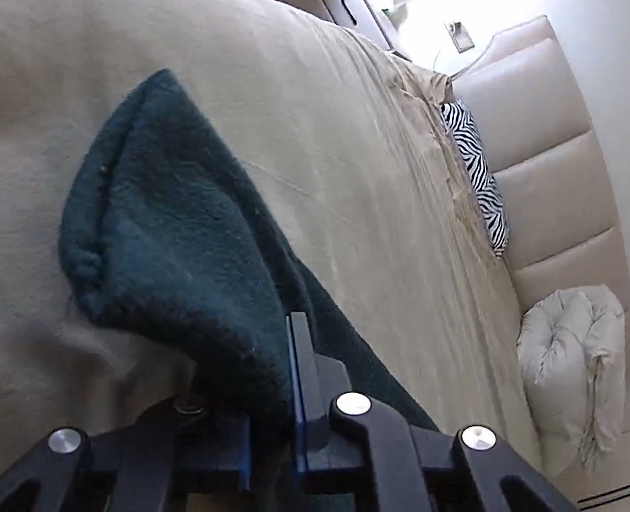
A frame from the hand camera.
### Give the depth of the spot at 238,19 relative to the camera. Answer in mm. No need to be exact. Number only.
226

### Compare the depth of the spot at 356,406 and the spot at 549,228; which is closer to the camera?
spot at 356,406

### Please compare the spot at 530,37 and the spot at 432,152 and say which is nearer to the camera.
spot at 432,152

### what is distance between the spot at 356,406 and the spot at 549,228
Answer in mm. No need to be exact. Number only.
1952

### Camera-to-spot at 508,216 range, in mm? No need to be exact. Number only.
1727

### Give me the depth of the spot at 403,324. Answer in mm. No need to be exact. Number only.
320

